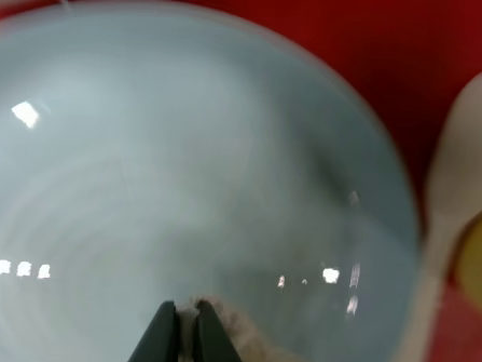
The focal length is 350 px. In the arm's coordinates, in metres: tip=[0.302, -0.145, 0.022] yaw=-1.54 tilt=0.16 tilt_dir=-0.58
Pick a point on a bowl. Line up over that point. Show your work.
Bowl: pixel (122, 160)
Where the gripper would land: (179, 269)
Offset right in the image ≈ -0.018 m
Offset up in the image ≈ 0.039 m
Image right, in the arm's axes = (cos(yaw), sin(yaw)) = (cos(-1.54), sin(-1.54)) = (0.031, -1.000)
Image up, in the arm's axes = (-sin(yaw), cos(yaw)) = (1.000, 0.031)
Move = offset right × image right + offset up × image up = -0.018 × (0.031, -1.000) + 0.039 × (1.000, 0.031) = (0.038, 0.019) m
Goal = tip + move = (0.302, -0.145) + (0.038, 0.019) = (0.340, -0.126) m
Length of the move = √(0.038² + 0.019²) = 0.042 m
Lined up before moving (within 0.02 m)? 0.042 ≥ 0.02, so no
